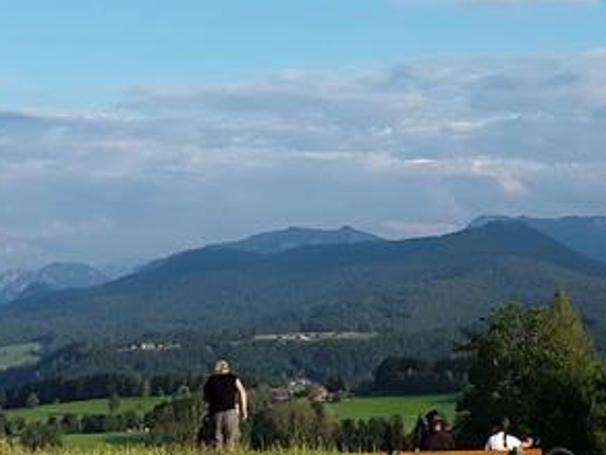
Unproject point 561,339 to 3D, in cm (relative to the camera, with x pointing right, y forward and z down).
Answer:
(1022, 5432, 445)

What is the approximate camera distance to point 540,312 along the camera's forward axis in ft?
181

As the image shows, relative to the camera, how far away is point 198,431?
2384 centimetres

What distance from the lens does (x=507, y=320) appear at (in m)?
55.7

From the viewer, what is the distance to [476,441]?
47.3m

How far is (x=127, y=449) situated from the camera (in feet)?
69.6

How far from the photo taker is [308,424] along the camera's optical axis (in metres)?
37.1

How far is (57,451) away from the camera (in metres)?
20.5

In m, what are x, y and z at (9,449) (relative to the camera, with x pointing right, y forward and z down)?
(-4.25, 20.71, 3.23)

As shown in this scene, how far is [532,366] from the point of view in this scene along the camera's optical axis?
54.0 m

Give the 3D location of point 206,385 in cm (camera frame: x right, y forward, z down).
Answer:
(-159, 2330, 262)

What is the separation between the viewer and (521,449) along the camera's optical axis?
24615mm
